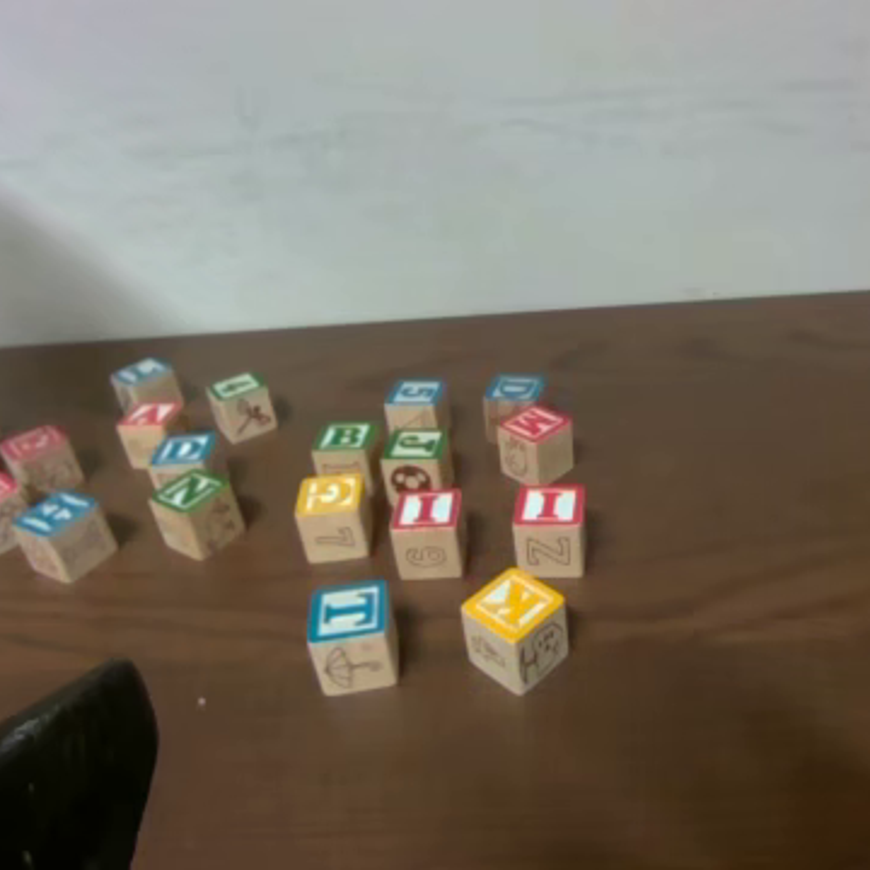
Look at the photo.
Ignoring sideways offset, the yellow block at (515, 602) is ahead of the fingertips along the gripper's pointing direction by 17.8 cm.
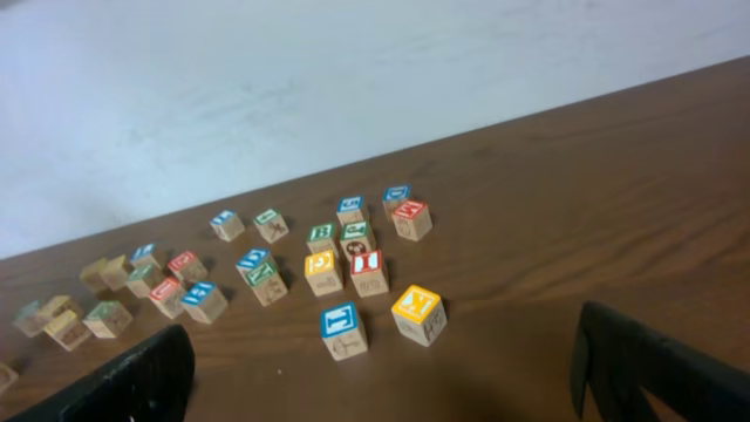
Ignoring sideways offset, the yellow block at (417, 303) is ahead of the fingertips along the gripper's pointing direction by 17.4 cm.
